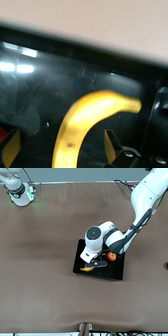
the banana at (81, 123) position wrt fingertips ... Right: 1 inch, up: 0 inches and forward: 1 inch
